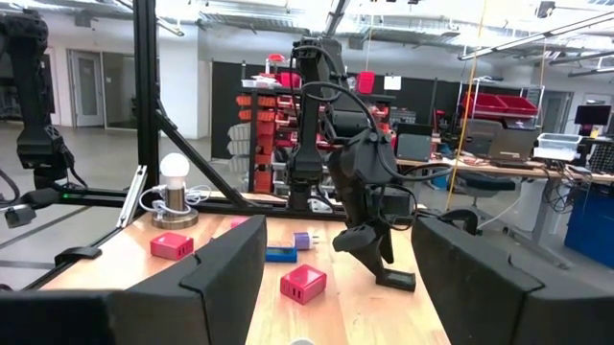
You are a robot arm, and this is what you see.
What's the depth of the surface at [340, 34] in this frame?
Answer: About 505 centimeters.
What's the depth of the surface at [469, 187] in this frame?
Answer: About 297 centimeters.
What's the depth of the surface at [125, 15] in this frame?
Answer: About 469 centimeters.
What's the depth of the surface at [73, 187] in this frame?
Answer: About 76 centimeters.
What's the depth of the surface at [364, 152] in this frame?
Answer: About 42 centimeters.
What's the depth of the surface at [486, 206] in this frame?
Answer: About 336 centimeters.
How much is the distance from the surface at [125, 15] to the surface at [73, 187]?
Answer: About 513 centimeters.
